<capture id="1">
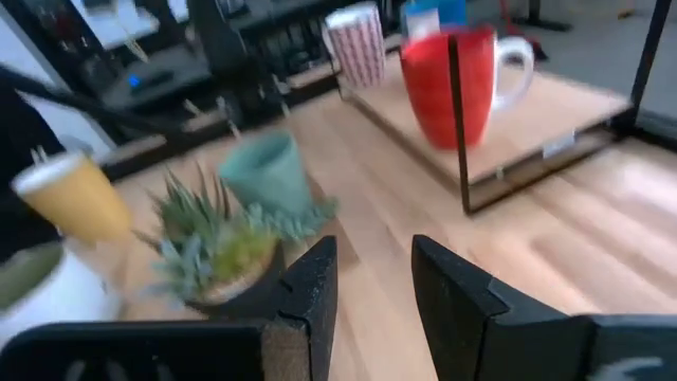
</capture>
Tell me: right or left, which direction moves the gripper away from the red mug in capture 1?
Left.
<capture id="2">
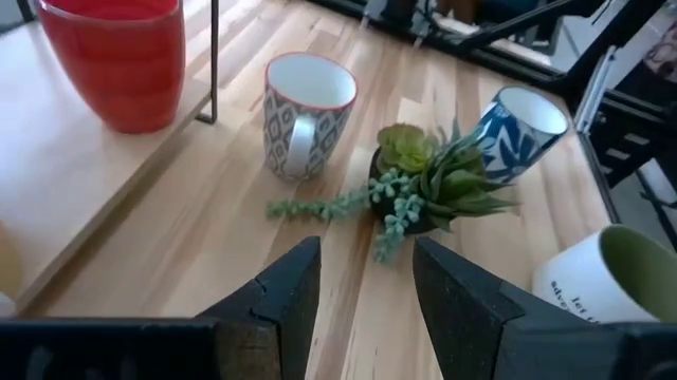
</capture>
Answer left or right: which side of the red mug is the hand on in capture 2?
Right.
